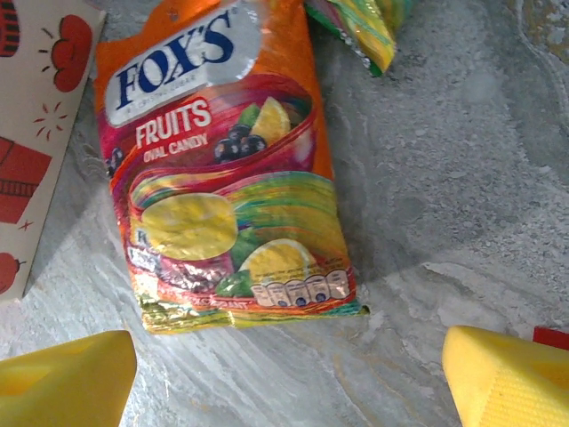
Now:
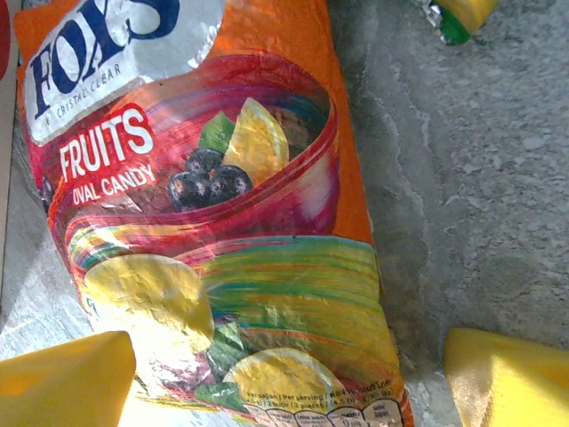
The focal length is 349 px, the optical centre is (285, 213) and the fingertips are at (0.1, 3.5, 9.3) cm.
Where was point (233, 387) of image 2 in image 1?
[246, 273]
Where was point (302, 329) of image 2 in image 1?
[293, 225]
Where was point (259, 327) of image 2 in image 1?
[267, 227]
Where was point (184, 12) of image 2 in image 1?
[236, 50]
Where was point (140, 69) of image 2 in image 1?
[208, 78]
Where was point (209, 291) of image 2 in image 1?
[235, 209]
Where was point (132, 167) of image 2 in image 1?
[193, 135]
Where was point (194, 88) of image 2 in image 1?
[238, 90]
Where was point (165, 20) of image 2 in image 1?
[225, 53]
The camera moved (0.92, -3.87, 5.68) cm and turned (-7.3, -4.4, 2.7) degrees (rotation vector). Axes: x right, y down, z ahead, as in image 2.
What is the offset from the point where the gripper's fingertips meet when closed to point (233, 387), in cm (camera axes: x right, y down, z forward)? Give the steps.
Same point in image 1: (246, 273)
Lens distortion: small
Without the rotation = (246, 273) rotated by (7.3, 4.4, -2.7) degrees = (275, 229)
Shift in y = 229 − 387 = -158 px
Pixels from centre = 229 − 213 = 16 px
Depth = (focal length × move down − pixels from centre × move ahead) / shift = (349 × (-3.87) − 16 × 5.68) / (-158) = (-1350.63 − 90.88) / (-158) = -1441.51 / (-158) = 9.1 cm
Right of the camera = (x − centre x) × depth / focal length = (233 − 285) × 9.1 / 349 = -1.4 cm
Down from the camera = (y − centre y) × depth / focal length = (387 − 213) × 9.1 / 349 = 4.5 cm
From the fingertips = (right, down, depth) − fingertips = (-1.4, 4.5, 9.1) − (0.1, 3.5, 9.3) = (-1.5, 1.0, -0.2) cm
If I closed now, would that point be between the fingertips? yes
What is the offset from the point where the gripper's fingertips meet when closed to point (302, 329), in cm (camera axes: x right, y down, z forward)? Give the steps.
Same point in image 1: (293, 225)
Lens distortion: small
Without the rotation = (293, 225) rotated by (7.3, 4.4, -2.7) degrees = (320, 179)
Shift in y = 179 − 329 = -150 px
Pixels from centre = 179 − 213 = -34 px
Depth = (focal length × move down − pixels from centre × move ahead) / shift = (349 × (-3.87) − (-34) × 5.68) / (-150) = (-1350.63 − (-193.12)) / (-150) = -1157.51 / (-150) = 7.7 cm
Right of the camera = (x − centre x) × depth / focal length = (302 − 285) × 7.7 / 349 = 0.4 cm
Down from the camera = (y − centre y) × depth / focal length = (329 − 213) × 7.7 / 349 = 2.6 cm
From the fingertips = (right, down, depth) − fingertips = (0.4, 2.6, 7.7) − (0.1, 3.5, 9.3) = (0.3, -0.9, -1.6) cm
If I closed now, would that point be between the fingertips? maybe
